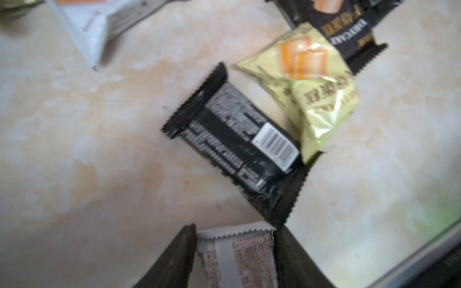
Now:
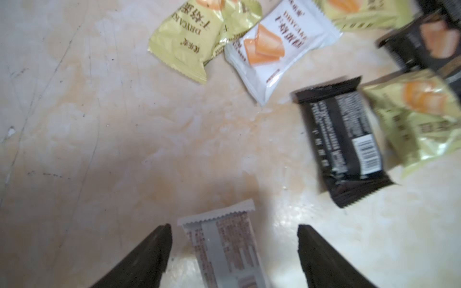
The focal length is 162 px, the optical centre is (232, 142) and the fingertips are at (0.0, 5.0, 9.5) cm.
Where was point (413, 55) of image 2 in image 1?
[298, 10]
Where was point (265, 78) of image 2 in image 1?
[80, 24]
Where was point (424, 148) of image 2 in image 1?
[315, 122]
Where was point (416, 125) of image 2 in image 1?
[303, 96]
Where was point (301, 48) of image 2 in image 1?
out of view
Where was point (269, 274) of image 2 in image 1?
out of view
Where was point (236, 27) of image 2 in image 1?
out of view
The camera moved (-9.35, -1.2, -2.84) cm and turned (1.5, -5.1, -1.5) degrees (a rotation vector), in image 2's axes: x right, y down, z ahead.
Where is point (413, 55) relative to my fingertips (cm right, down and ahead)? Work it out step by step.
In image 1: (298, 10)
Lens distortion: small
Corrected for the turn = (298, 10) rotated by (-1.5, 5.1, 1.5) degrees = (317, 14)
Disparity in x = 317 - 413 = -96 px
Pixels from centre = 317 - 232 = 85 px
Depth = (focal length * move right - pixels from centre * move ahead) / disparity = (162 * (-9.35) - 85 * (-2.84)) / (-96) = (-1514.7 - (-241.4)) / (-96) = -1273.3 / (-96) = 13.3 cm
Right of the camera ~ 14.9 cm
Down from the camera ~ -6.7 cm
Offset = (right, down, depth) - fingertips = (14.9, -6.7, 13.3) - (0.0, 5.0, 9.5) = (14.9, -11.7, 3.8) cm
Between the fingers? no
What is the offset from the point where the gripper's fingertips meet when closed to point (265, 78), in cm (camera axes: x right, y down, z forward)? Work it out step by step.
In image 1: (80, 24)
Lens distortion: small
Corrected for the turn = (80, 24) rotated by (-1.5, 5.1, 1.5) degrees = (110, 35)
Disparity in x = 110 - 265 = -155 px
Pixels from centre = 110 - 232 = -122 px
Depth = (focal length * move right - pixels from centre * move ahead) / disparity = (162 * (-9.35) - (-122) * (-2.84)) / (-155) = (-1514.7 - 346.48) / (-155) = -1861.18 / (-155) = 12.0 cm
Right of the camera ~ 2.4 cm
Down from the camera ~ -4.4 cm
Offset = (right, down, depth) - fingertips = (2.4, -4.4, 12.0) - (0.0, 5.0, 9.5) = (2.4, -9.4, 2.5) cm
Between the fingers? no
